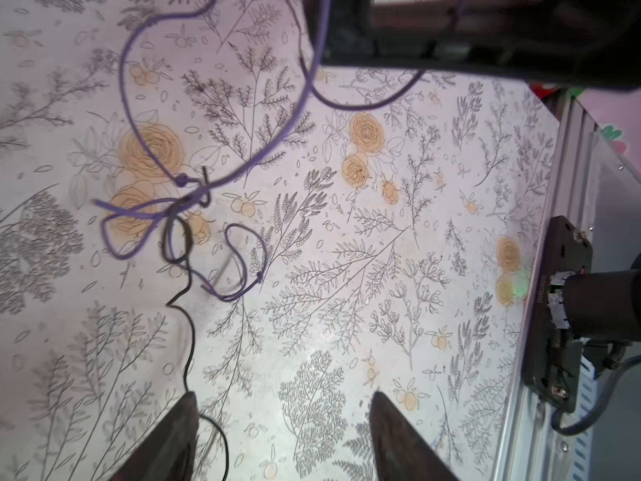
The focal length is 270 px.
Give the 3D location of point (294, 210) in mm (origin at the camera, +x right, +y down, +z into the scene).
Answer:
(-22, -21, 210)

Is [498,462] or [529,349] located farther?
[529,349]

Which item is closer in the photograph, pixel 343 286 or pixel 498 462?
pixel 343 286

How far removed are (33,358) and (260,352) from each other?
12.5cm

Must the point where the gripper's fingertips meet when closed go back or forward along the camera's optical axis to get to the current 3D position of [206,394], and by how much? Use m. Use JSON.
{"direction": "forward", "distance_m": 0.066}

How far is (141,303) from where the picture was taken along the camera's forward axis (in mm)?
149

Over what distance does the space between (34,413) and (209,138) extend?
181mm

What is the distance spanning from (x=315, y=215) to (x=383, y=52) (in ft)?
0.49

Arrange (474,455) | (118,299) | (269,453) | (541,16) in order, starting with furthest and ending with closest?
(474,455), (269,453), (118,299), (541,16)

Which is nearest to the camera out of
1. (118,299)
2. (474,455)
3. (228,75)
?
(118,299)

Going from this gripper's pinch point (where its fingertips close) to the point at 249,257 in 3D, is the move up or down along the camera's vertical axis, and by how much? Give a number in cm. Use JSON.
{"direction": "up", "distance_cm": 4.3}

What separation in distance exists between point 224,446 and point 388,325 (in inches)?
5.78

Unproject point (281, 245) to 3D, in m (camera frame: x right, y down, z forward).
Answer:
(-0.031, 0.004, 0.199)

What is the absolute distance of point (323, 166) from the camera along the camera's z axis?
23.1cm

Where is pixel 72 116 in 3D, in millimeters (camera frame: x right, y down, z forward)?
(-154, -72, 150)

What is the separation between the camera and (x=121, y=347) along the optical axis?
0.14 meters

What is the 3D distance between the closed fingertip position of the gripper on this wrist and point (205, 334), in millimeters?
95

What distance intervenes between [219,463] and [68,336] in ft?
0.37

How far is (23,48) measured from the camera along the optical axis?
0.476 feet

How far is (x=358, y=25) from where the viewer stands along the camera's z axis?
69mm

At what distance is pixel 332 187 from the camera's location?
0.23m

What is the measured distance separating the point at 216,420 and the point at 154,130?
182 millimetres

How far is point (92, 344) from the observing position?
0.440 feet

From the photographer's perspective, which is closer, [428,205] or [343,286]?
[343,286]

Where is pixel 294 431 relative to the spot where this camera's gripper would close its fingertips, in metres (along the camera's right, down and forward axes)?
(-0.005, 0.068, 0.088)

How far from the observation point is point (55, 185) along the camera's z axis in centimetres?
13.9

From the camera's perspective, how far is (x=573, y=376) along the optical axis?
309 mm
